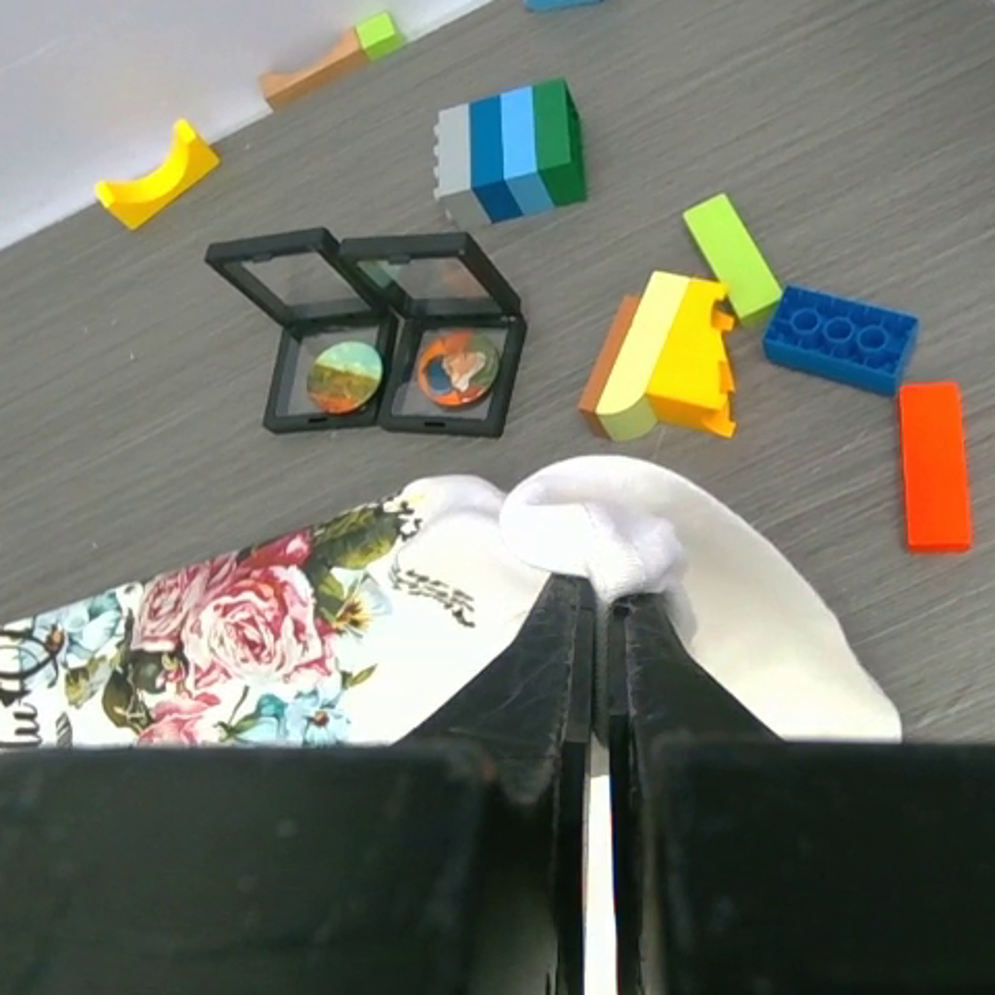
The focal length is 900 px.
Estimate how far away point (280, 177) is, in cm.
57.7
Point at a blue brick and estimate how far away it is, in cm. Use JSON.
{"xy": [529, 191], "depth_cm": 49.4}
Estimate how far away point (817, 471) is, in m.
0.413
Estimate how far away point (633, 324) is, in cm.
42.8
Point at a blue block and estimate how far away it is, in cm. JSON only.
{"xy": [840, 340], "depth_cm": 42.0}
